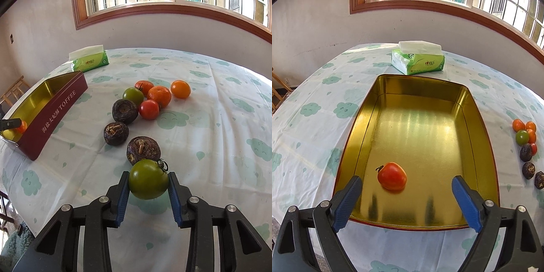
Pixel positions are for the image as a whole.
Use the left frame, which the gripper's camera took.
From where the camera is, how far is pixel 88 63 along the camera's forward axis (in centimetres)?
38.5

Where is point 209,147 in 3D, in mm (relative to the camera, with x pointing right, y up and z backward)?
(102, -15, -158)

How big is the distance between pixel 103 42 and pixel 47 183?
1031 mm

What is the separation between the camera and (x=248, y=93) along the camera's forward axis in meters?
0.244

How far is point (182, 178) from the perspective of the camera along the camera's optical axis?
13.7 cm

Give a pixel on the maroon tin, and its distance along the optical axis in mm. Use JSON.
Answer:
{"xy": [49, 123], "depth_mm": 209}

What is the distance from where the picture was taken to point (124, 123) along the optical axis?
0.633 ft

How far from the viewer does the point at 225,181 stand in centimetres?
12.3

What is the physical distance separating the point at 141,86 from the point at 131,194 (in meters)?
0.184

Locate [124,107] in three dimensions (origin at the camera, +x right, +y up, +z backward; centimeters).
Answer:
(-1.8, 4.4, -19.1)

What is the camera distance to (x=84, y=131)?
8.14 inches

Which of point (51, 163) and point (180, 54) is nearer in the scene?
point (51, 163)

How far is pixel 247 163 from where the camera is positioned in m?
0.130

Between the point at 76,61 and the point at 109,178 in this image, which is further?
the point at 76,61

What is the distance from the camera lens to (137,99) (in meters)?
0.207

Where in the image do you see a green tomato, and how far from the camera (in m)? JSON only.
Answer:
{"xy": [148, 178], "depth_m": 0.094}

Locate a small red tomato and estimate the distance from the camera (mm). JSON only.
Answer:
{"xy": [148, 109], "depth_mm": 188}

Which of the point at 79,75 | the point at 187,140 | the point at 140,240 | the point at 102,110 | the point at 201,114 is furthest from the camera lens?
the point at 79,75

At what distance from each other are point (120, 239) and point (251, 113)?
327mm

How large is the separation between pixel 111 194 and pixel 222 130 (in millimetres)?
189
